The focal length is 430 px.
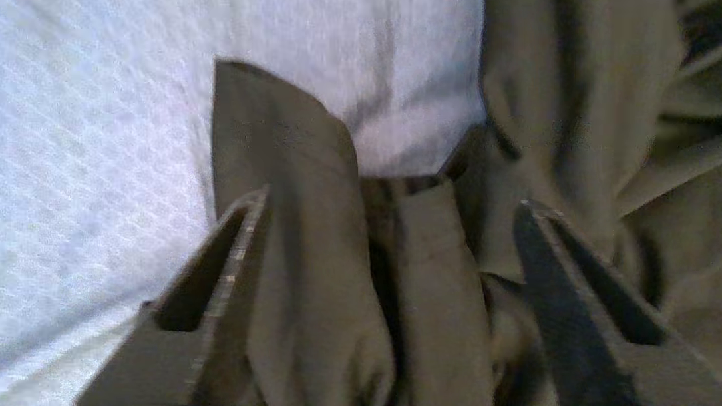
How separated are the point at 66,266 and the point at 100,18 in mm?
108

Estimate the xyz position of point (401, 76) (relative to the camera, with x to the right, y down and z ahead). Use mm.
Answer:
(19, -59, 207)

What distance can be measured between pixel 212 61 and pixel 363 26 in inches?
2.78

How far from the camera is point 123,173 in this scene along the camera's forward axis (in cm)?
19.3

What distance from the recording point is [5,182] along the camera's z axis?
0.183 metres

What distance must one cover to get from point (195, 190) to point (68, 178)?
0.053 metres

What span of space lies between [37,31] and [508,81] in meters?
0.193

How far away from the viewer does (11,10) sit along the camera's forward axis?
7.01 inches

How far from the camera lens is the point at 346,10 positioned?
0.663ft

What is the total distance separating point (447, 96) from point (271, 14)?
0.089 metres

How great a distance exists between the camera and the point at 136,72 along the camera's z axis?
19.1 centimetres

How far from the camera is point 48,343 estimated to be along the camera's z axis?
18.7cm

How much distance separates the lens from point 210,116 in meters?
0.198

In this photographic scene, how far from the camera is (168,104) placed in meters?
0.195

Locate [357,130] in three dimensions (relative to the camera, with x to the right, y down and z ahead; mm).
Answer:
(-1, -34, 205)

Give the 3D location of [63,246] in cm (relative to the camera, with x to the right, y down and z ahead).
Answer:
(-13.1, 1.9, 18.9)

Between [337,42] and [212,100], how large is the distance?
0.206 feet

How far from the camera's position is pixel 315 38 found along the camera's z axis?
0.202 m
